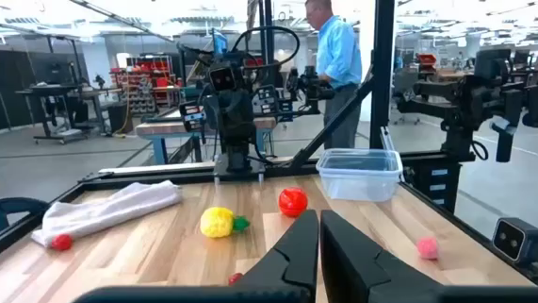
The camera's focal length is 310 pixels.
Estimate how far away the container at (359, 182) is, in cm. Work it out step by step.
Actual span ≈ 15.3 cm
Edge pixels: (320, 175), (399, 175)
Span in pixels = 399 - 320 = 79 px
Depth = focal length * actual span / span in pixels = 310 * 15.3 / 79 = 60.0 cm
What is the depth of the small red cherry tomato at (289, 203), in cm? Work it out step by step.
Actual span ≈ 5.6 cm
Edge pixels: (281, 212), (303, 191)
Span in pixels = sqrt((303 - 281)^2 + (212 - 191)^2) = 30 px
Depth = focal length * actual span / span in pixels = 310 * 5.6 / 30 = 57.9 cm
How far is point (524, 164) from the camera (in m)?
3.685
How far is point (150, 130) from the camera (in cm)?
167.8
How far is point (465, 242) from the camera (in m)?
0.462
